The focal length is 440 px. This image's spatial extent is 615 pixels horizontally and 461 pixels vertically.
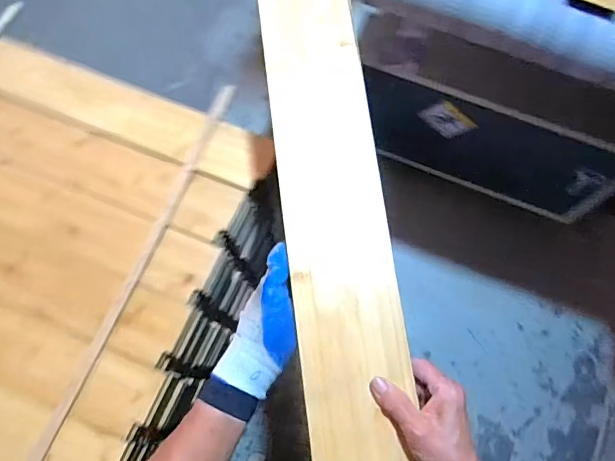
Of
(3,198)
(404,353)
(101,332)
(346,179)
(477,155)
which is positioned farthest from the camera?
(477,155)

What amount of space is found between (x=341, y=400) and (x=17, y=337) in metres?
0.619

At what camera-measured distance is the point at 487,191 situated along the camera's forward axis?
1463 millimetres

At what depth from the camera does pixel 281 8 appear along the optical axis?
58.3 centimetres

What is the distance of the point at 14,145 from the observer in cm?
85.8

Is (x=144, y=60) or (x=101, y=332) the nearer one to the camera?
(x=101, y=332)

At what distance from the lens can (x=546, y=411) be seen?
1.347 meters

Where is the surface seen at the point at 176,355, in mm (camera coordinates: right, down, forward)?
(-224, 218, 763)

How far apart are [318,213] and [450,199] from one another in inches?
44.15

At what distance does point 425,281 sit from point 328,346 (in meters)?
1.165

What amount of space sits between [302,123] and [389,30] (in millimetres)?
773

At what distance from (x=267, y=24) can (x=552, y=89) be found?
96.9cm

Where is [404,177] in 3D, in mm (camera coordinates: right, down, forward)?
(340, -182, 1545)

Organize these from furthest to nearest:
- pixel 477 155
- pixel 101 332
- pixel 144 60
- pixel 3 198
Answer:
pixel 144 60 > pixel 477 155 > pixel 3 198 > pixel 101 332

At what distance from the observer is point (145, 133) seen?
0.874 metres

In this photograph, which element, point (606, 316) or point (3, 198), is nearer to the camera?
point (3, 198)

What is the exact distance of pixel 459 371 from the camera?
147.2 cm

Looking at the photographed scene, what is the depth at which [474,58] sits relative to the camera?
1211mm

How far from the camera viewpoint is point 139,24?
2.076 metres

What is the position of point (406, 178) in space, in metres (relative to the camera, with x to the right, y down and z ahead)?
(0.348, -0.176, 1.545)

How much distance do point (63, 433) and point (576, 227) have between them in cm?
151.6

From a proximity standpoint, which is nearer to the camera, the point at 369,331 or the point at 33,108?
the point at 369,331

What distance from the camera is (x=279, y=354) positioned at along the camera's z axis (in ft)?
1.518
